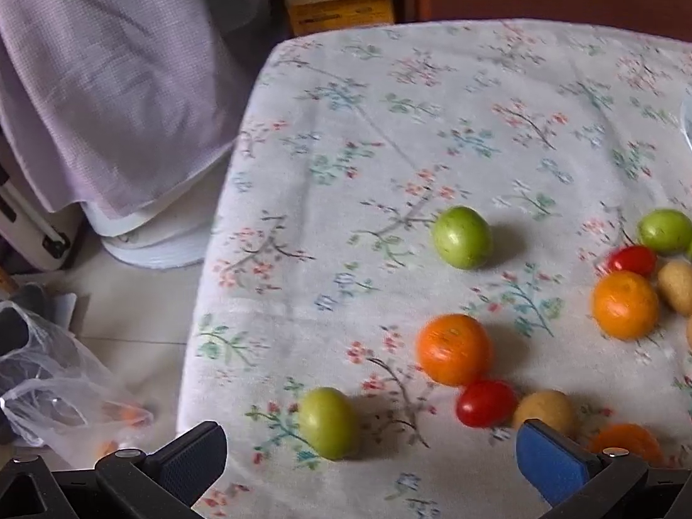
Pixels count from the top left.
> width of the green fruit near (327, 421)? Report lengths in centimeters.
2.4 cm
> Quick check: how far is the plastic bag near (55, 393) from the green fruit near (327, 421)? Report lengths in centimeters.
36.9 cm
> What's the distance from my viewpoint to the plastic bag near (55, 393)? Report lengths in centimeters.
39.0 cm
